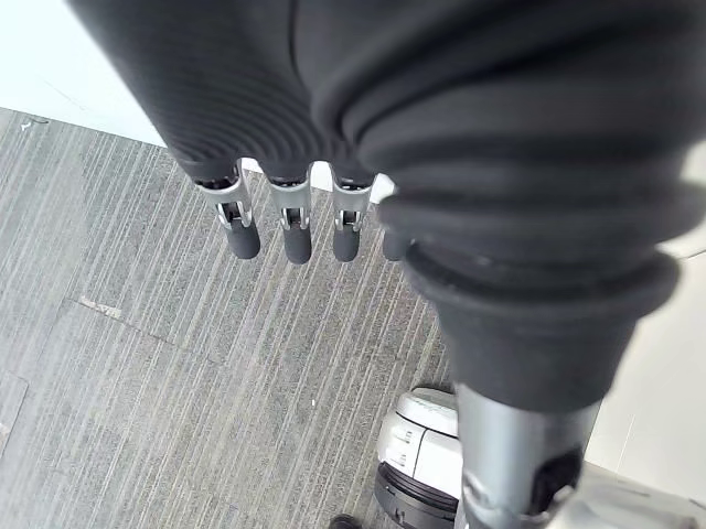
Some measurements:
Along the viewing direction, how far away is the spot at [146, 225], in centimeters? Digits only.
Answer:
64.1
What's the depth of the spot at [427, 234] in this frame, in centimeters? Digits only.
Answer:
7.2
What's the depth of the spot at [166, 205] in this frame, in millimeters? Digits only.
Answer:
637
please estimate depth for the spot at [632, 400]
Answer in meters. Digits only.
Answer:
0.478
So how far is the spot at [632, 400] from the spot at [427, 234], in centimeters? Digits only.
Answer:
58.2
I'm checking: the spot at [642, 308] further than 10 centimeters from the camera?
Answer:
No
